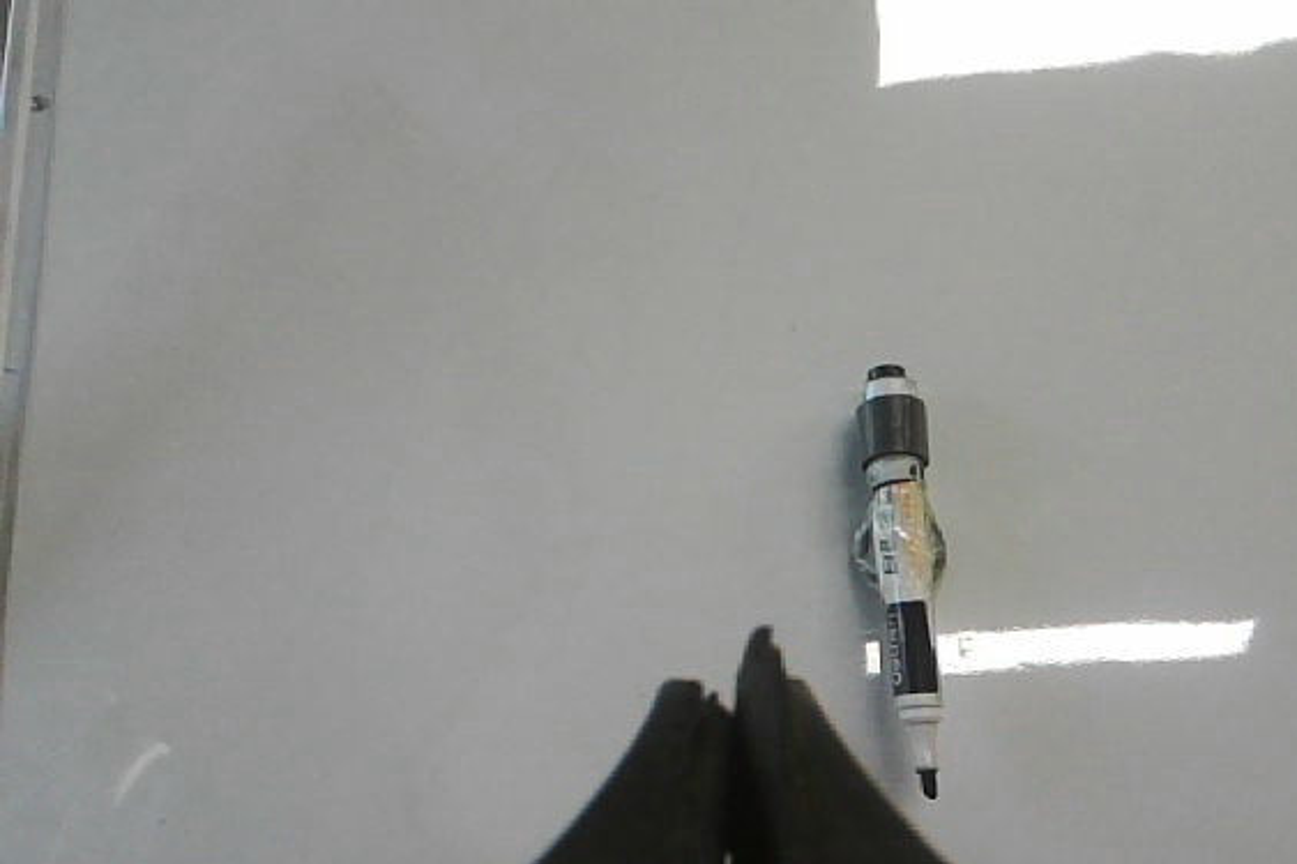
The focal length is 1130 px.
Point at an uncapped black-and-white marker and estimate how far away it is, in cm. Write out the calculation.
Pixel: (899, 579)
Endpoints: (898, 365), (898, 720)
Size in the image = 720 - 365 = 355 px
Physical size ~ 11.6 cm
Distance from the camera = focal length * physical size / size in the image = 1130 * 11.6 / 355 = 36.9 cm
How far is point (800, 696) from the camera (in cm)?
11.3
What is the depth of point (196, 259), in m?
0.415
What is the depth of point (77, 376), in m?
0.408
